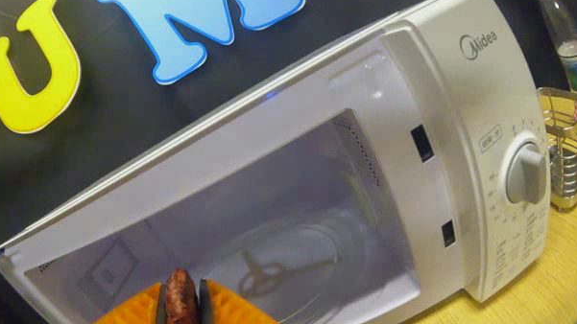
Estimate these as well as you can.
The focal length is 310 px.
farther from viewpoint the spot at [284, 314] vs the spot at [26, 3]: The spot at [26, 3].
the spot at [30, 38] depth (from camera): 46 centimetres.
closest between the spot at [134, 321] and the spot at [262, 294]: The spot at [134, 321].
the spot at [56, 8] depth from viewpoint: 46 centimetres.
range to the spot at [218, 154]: 14 centimetres.
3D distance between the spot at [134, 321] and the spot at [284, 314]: 20 centimetres.
